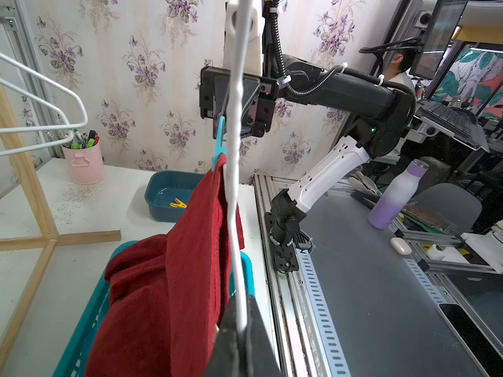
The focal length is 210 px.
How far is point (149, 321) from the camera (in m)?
0.260
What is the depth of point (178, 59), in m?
0.648
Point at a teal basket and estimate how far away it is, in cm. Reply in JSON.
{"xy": [72, 364], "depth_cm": 27.2}
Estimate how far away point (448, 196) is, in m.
1.187
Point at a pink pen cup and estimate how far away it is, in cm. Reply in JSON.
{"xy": [84, 160], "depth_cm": 60.9}
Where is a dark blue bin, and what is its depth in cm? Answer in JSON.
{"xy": [170, 185], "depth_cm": 70.0}
